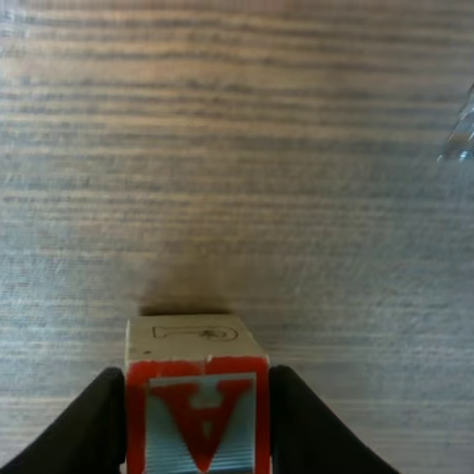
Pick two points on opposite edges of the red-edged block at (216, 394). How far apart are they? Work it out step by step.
Physical span ≈ 2.8 cm
Endpoints: (127, 394), (267, 394)
Apparent span = 267 - 127 = 140 px
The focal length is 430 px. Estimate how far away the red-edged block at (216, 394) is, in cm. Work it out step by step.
Distance from the camera = focal length × physical span / apparent span = 430 × 2.8 / 140 = 8.6 cm
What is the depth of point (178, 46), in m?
0.090
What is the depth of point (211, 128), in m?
0.097
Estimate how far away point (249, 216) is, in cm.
10.6
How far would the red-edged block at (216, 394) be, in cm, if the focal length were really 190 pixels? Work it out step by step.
Distance from the camera = focal length × physical span / apparent span = 190 × 2.8 / 140 = 3.8 cm
